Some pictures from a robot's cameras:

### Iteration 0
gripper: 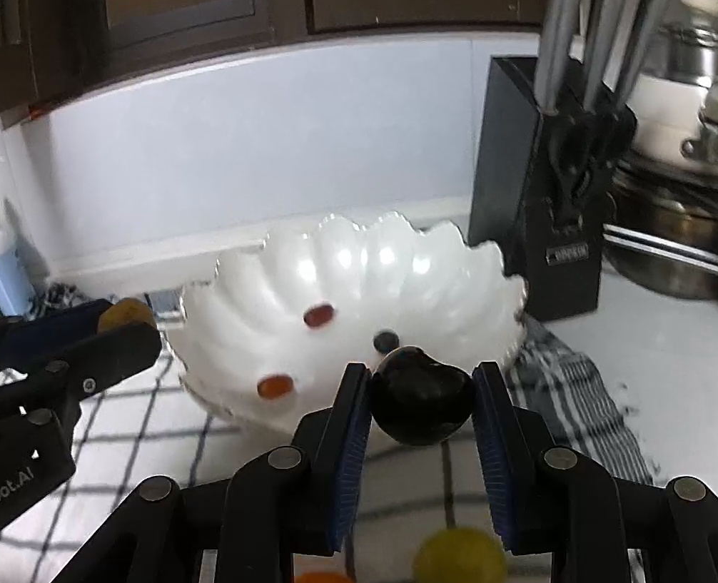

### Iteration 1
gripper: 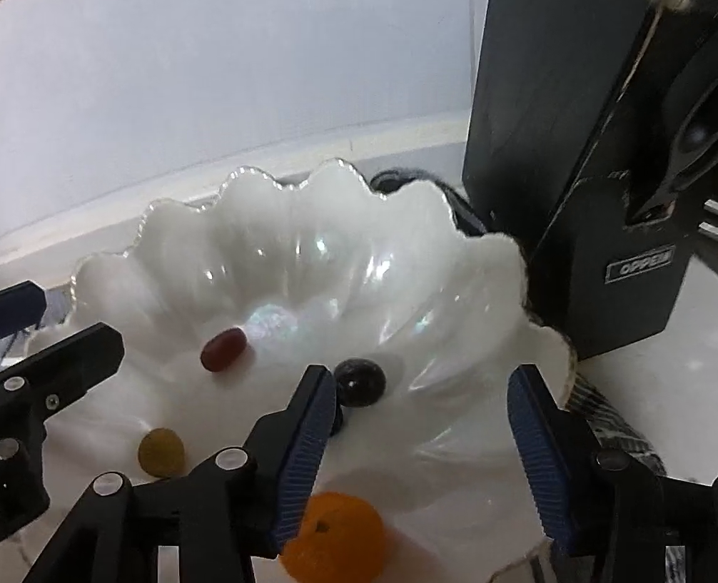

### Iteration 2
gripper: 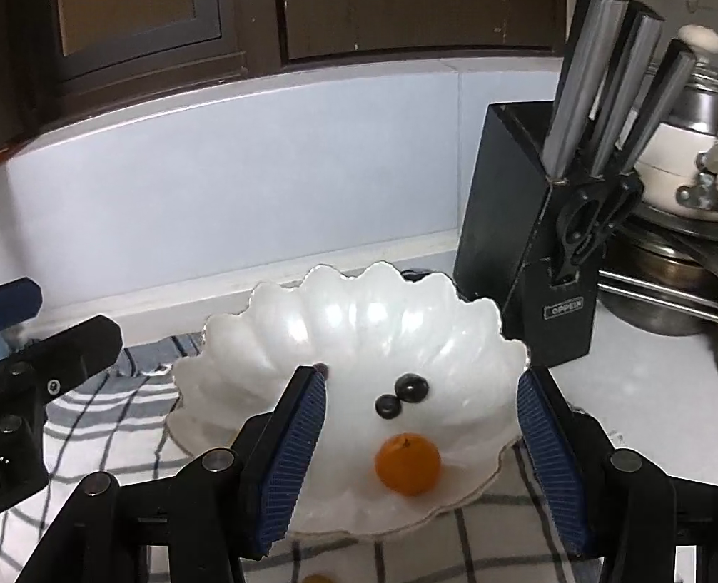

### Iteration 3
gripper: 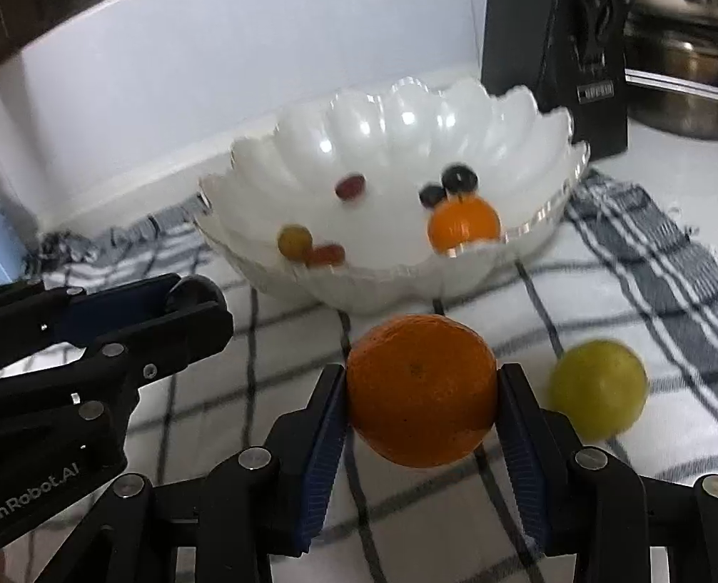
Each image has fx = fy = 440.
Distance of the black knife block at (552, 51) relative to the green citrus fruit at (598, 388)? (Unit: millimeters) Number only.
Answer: 271
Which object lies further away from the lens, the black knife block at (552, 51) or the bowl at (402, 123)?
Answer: bowl
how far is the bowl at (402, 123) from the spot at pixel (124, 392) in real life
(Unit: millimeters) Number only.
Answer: 362
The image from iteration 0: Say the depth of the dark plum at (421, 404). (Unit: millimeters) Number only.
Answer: 112
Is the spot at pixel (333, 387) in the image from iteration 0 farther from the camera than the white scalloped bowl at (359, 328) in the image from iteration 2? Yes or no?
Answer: No
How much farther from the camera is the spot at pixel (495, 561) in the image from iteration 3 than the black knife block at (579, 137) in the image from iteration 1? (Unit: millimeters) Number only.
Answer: 25
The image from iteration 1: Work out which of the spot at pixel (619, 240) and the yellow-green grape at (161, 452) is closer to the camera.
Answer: spot at pixel (619, 240)
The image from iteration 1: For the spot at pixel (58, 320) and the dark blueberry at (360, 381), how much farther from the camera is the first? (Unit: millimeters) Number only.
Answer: 102
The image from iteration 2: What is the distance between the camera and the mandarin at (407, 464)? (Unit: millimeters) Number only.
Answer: 285
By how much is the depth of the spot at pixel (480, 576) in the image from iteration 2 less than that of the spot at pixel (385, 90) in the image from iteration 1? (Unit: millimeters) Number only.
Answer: 50
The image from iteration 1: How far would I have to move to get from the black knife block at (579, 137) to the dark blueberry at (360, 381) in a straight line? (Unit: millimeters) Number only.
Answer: 147
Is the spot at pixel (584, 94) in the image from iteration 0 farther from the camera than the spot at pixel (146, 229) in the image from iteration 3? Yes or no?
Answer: No
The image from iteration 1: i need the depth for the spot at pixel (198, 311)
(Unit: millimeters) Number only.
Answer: 276
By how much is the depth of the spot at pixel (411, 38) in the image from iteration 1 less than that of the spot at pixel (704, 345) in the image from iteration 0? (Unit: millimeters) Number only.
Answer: 48
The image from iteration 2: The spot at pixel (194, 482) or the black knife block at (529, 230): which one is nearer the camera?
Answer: spot at pixel (194, 482)
